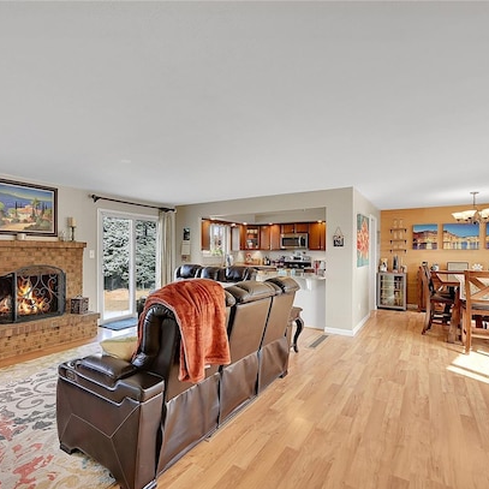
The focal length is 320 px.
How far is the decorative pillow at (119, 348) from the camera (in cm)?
209.8
